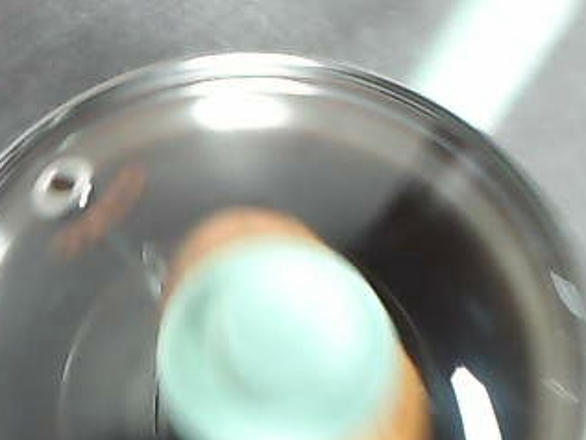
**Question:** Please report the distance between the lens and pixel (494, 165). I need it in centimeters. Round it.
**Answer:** Roughly 22 cm from the viewpoint.

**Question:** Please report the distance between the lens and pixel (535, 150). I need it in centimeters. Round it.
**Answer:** Roughly 38 cm from the viewpoint.

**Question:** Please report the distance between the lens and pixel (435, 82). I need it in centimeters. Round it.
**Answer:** Roughly 25 cm from the viewpoint.

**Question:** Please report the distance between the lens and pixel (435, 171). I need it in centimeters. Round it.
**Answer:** Roughly 22 cm from the viewpoint.

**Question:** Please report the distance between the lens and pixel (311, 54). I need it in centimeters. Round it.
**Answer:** Roughly 38 cm from the viewpoint.

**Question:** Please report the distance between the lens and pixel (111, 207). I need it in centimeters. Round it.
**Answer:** Roughly 21 cm from the viewpoint.

